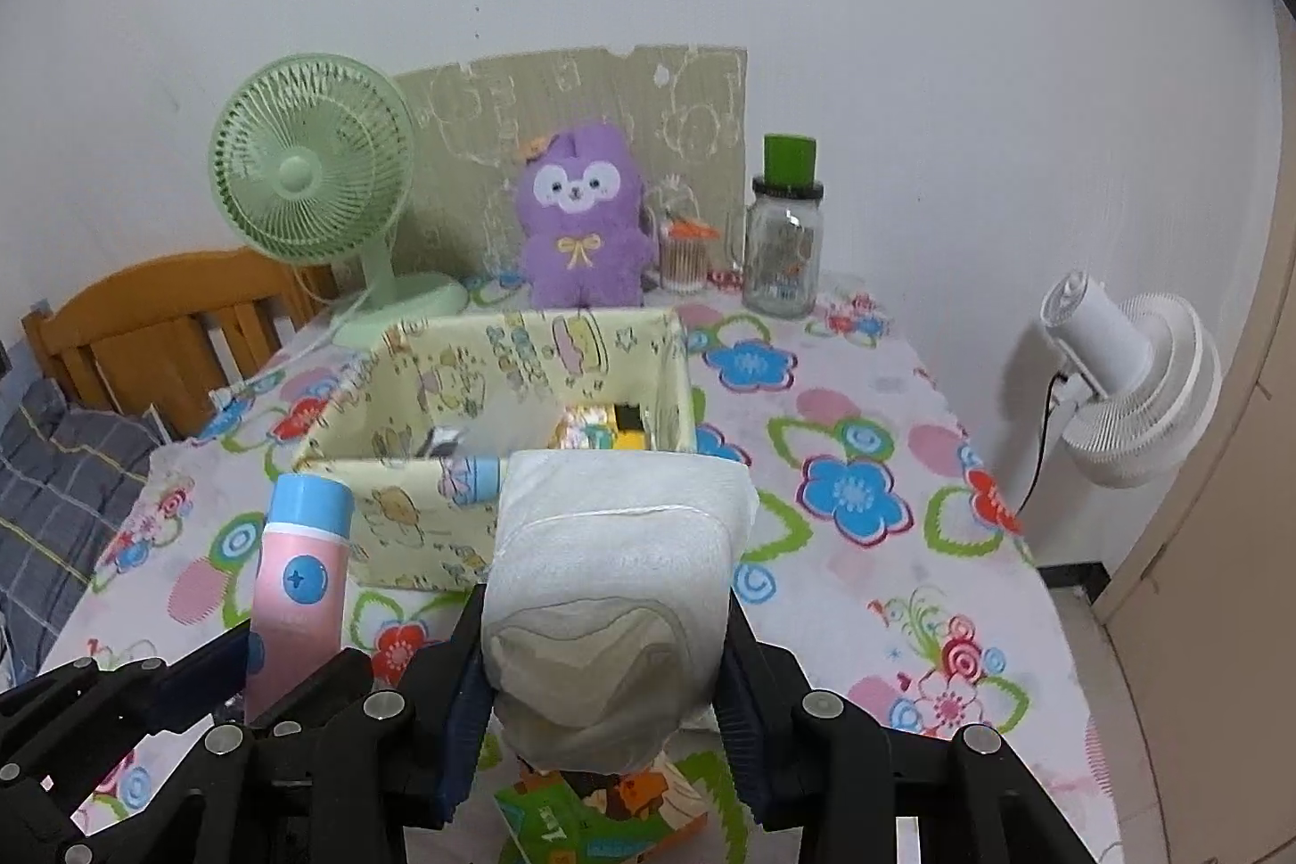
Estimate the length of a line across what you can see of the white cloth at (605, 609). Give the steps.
Actual span: about 4.5 cm
Edges: (485, 591), (724, 627)
Span in pixels = sqrt((724 - 485)^2 + (627 - 591)^2) = 242 px
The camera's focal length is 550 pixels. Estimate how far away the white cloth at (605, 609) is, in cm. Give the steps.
Depth = focal length * actual span / span in pixels = 550 * 4.5 / 242 = 10.2 cm
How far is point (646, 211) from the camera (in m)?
0.61
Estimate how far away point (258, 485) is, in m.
0.39
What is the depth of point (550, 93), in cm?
52.6
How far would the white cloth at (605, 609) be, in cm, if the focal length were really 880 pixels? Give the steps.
Depth = focal length * actual span / span in pixels = 880 * 4.5 / 242 = 16.4 cm
